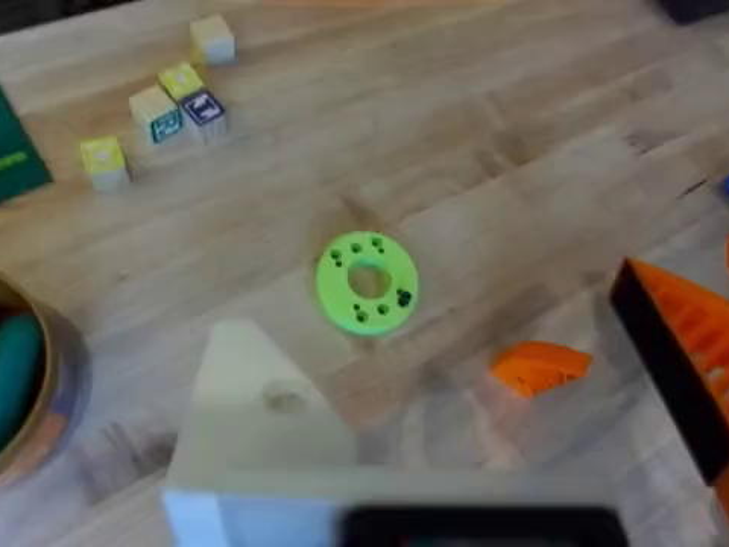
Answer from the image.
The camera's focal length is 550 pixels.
the spot at [105, 213] depth from viewpoint	46.6 centimetres
nearest pick (the spot at [521, 292], the spot at [277, 316])	the spot at [277, 316]
the spot at [18, 204] camera depth	45.2 centimetres
the spot at [647, 63] depth estimate	73.3 centimetres
the spot at [501, 277] camera distance	53.5 centimetres
the spot at [465, 327] observed depth	50.2 centimetres
